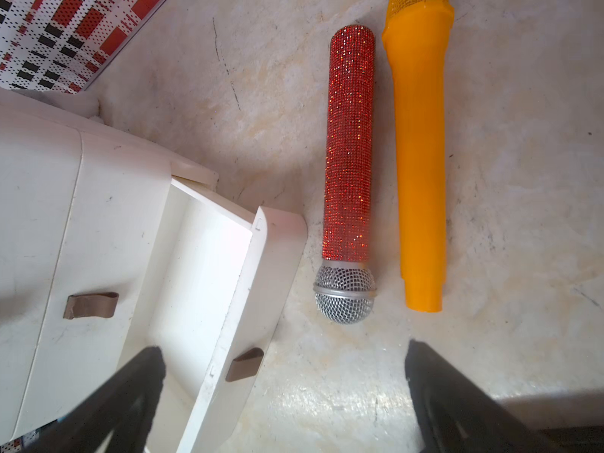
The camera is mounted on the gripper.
What's the distance from my viewpoint to the spot at pixel x=365, y=326?
A. 168 mm B. 235 mm
Answer:
B
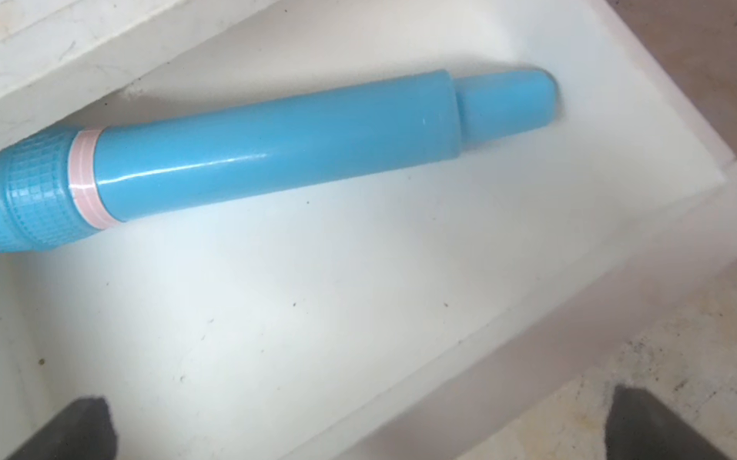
What's the distance from my viewpoint to the spot at pixel x=591, y=432?
A. 540 mm B. 333 mm
Answer:
B
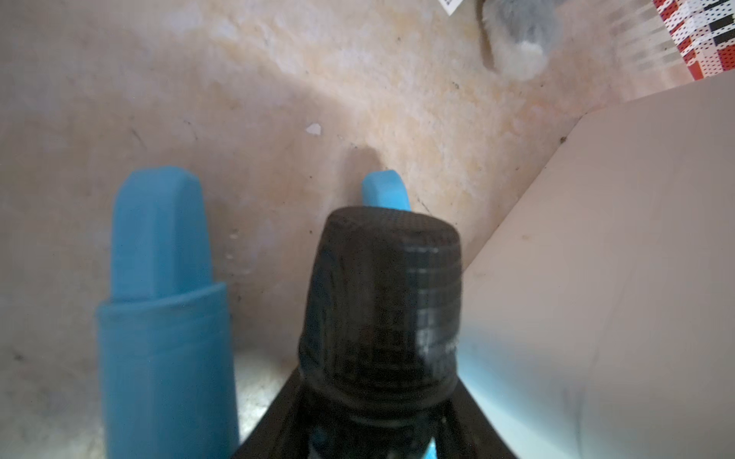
What's the distance from my viewpoint to the spot at pixel x=65, y=159?
A. 147 mm B. 268 mm C. 81 mm
Answer:
C
